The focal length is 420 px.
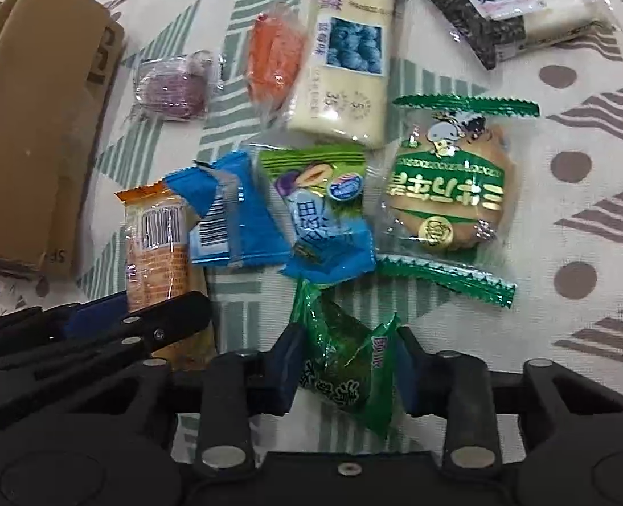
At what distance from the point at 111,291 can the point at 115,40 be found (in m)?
0.187

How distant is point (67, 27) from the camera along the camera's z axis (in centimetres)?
22.0

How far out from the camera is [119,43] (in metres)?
0.272

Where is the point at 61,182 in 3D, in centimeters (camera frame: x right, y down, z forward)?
(-15.8, -4.2, 23.1)

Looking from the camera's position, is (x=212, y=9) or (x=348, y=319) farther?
(x=212, y=9)

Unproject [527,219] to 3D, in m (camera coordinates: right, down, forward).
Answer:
(0.083, -0.012, 0.148)

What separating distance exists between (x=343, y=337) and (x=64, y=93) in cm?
23.1

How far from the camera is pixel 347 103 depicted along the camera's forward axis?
165 mm

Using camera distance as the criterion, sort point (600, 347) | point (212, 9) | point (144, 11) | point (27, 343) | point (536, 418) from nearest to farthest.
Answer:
point (536, 418) → point (600, 347) → point (27, 343) → point (212, 9) → point (144, 11)

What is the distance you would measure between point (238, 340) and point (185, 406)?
0.104 metres

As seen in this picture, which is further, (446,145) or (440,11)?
(440,11)

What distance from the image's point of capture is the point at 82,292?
24.4 cm

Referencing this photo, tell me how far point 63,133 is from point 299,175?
17.2 cm

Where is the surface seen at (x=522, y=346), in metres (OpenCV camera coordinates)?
(0.078, 0.036, 0.142)

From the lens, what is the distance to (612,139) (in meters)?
0.138

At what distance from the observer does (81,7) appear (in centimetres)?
22.7

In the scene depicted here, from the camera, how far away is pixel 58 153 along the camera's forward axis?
0.227m

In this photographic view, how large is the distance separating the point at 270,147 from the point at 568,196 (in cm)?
13.3

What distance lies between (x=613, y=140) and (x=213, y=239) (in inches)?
6.93

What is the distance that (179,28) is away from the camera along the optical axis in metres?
0.262

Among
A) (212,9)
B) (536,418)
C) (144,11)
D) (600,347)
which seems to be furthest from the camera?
(144,11)

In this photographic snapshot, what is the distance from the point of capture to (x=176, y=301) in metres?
0.174

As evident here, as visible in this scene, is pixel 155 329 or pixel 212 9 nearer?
pixel 155 329
